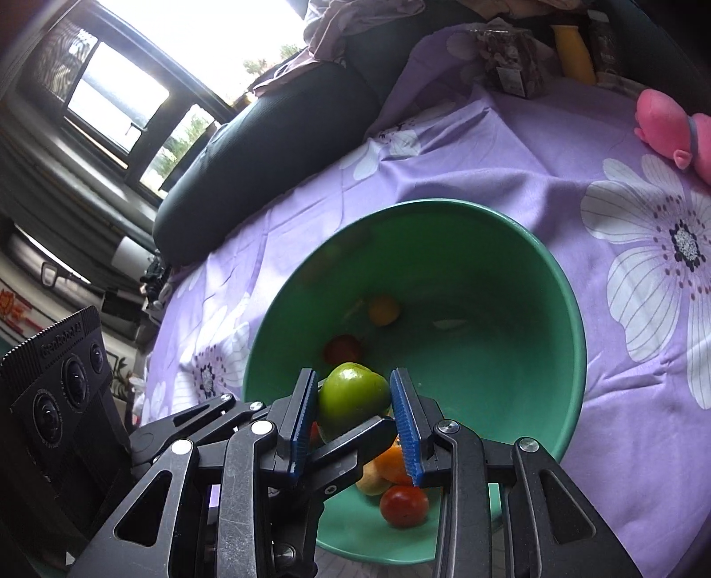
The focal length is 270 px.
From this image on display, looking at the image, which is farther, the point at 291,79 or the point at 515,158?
the point at 291,79

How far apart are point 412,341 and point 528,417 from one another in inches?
4.15

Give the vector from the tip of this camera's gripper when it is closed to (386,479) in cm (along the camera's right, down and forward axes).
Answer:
(1.9, 7.2, 1.5)

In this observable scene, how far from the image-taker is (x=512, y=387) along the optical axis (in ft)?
0.46

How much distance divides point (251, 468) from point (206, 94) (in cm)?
133.4

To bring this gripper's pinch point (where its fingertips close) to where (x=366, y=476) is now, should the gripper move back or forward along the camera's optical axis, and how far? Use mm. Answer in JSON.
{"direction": "forward", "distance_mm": 19}

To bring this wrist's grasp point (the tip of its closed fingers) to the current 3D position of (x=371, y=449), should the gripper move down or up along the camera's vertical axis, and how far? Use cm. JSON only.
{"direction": "down", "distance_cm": 2.0}

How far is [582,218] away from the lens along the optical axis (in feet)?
0.52

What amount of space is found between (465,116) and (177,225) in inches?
28.98

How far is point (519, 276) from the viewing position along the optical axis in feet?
0.41

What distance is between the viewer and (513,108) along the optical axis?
26.5 centimetres

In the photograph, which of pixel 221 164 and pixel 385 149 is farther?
pixel 221 164

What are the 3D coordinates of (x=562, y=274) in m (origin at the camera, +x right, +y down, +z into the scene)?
(0.085, -0.013, 0.088)

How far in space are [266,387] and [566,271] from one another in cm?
24.0

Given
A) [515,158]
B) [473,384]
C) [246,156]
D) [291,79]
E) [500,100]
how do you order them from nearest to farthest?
[473,384] < [515,158] < [500,100] < [291,79] < [246,156]

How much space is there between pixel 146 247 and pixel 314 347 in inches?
53.46

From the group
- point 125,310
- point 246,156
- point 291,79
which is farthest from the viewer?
point 125,310

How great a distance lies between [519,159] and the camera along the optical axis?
214mm

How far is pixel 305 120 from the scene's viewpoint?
17.39 inches

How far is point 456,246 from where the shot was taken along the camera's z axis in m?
0.16

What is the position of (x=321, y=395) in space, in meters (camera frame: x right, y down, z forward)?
(-0.014, 0.039, 0.115)

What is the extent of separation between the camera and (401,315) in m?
0.22

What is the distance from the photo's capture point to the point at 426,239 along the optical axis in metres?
0.18

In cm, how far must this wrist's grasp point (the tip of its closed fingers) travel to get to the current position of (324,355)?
10.2

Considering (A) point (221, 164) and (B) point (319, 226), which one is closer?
(B) point (319, 226)

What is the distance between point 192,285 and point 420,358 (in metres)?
0.62

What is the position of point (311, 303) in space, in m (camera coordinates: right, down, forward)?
(-0.034, -0.002, 0.215)
